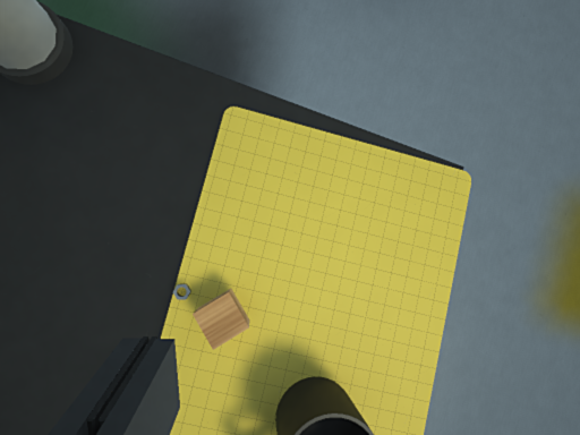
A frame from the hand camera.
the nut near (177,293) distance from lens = 39 cm
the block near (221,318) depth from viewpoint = 35 cm
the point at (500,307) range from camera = 127 cm
